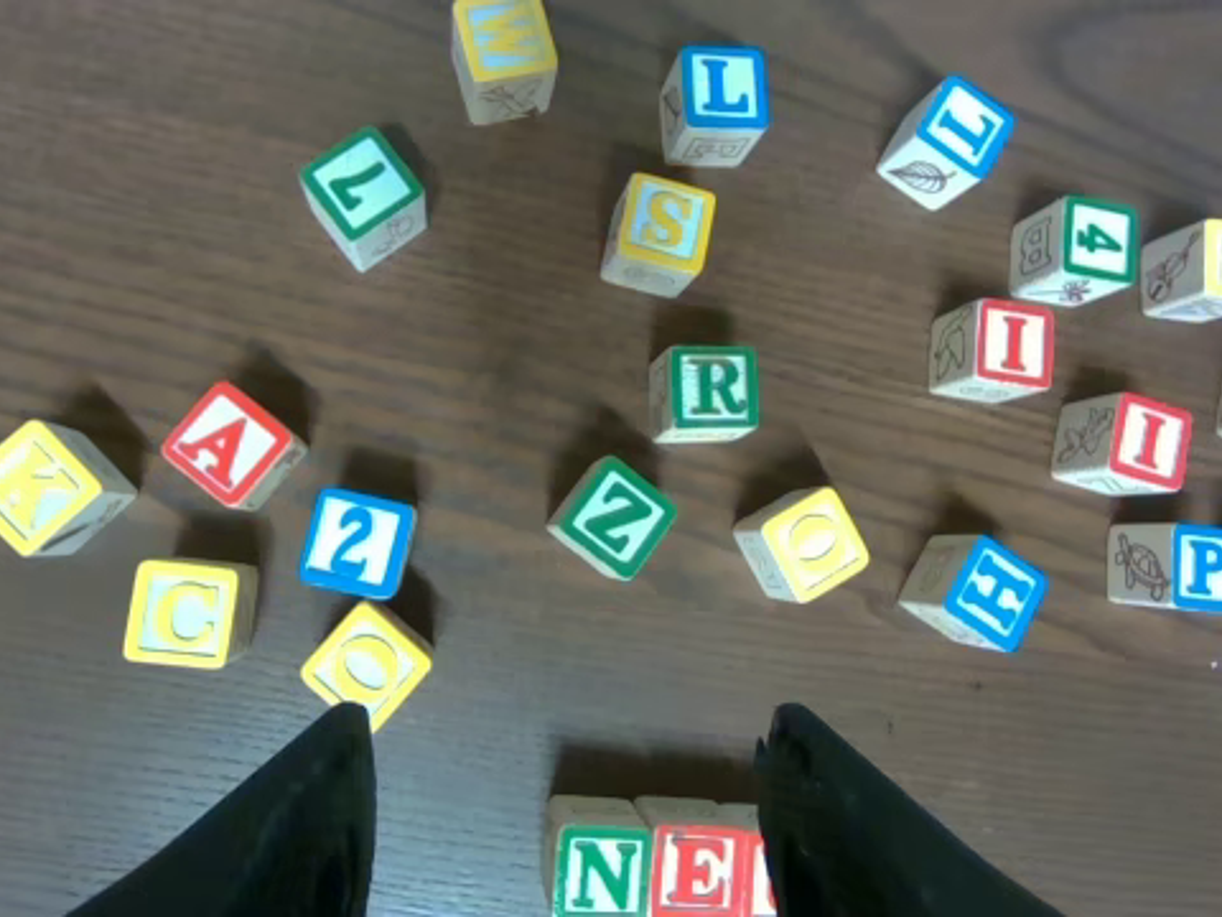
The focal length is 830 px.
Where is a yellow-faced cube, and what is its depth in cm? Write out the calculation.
Location: (365, 671)
Edges: (333, 634), (406, 698)
Size in pixels = √((406 - 333)² + (698 - 634)²) = 97 px
Physical size ≈ 2.9 cm
Depth = focal length · physical size / size in pixels = 830 · 2.9 / 97 = 24.8 cm
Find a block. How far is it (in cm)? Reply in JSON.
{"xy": [49, 492], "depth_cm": 24.3}
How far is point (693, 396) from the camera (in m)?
0.275
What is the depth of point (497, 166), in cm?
30.4
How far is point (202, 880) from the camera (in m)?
0.058
